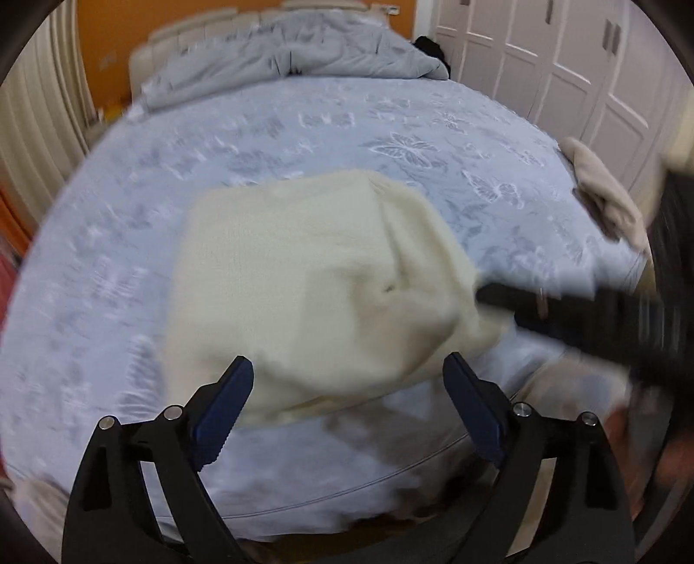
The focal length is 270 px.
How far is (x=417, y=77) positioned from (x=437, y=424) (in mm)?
1261

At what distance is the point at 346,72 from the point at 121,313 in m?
1.078

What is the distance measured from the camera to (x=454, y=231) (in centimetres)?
30.5

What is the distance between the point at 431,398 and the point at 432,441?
0.036 m

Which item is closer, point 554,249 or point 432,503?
point 432,503

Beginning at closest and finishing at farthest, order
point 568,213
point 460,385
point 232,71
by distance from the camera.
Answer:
point 460,385 → point 568,213 → point 232,71

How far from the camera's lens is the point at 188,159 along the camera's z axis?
1.364ft

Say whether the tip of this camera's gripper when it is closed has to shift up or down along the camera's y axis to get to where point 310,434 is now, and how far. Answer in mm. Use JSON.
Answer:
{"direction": "down", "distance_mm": 80}

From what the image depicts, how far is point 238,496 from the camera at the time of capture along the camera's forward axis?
0.146 metres

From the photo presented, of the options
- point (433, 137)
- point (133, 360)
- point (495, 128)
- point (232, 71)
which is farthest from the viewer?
point (232, 71)

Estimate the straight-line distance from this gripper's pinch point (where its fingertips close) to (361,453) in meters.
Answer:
0.104

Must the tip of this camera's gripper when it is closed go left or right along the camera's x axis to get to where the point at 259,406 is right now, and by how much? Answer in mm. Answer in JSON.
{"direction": "left", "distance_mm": 56}

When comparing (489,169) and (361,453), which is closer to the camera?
(361,453)

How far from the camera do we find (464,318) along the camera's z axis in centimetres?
18.3

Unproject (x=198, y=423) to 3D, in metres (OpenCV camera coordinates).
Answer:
(-0.047, 0.045, 0.068)

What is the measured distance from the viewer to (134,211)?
325mm

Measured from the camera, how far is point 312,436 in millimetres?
179

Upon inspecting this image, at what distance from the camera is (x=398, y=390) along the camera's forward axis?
0.618ft

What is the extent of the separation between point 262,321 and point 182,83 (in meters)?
1.133

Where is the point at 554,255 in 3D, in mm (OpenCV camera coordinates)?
(296, -40, 295)

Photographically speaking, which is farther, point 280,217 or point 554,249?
point 554,249

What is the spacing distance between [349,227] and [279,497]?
224 millimetres

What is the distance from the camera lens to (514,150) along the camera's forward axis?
1.606 ft

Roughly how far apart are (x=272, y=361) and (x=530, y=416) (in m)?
0.138

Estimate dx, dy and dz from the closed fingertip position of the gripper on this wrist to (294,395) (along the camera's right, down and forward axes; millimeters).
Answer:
(-33, 36, 27)

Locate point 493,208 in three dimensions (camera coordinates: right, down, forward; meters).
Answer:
(0.217, -0.110, 0.340)

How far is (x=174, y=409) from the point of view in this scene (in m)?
0.071
